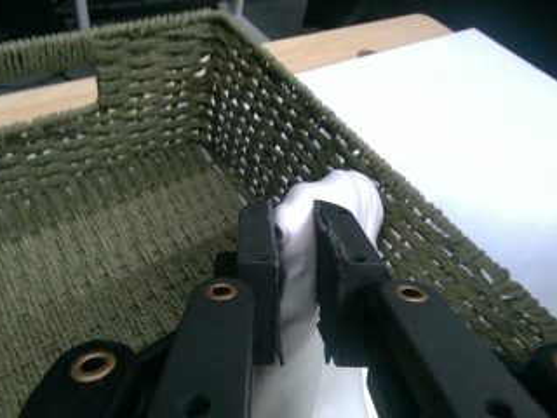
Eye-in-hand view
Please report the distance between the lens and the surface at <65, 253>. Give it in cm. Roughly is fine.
24 cm

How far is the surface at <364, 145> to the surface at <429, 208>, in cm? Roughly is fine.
5 cm

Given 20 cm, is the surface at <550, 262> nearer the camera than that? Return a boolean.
false

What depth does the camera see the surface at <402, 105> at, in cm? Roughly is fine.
47 cm

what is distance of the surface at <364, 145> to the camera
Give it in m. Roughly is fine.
0.20 m

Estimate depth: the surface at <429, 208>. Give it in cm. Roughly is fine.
18 cm

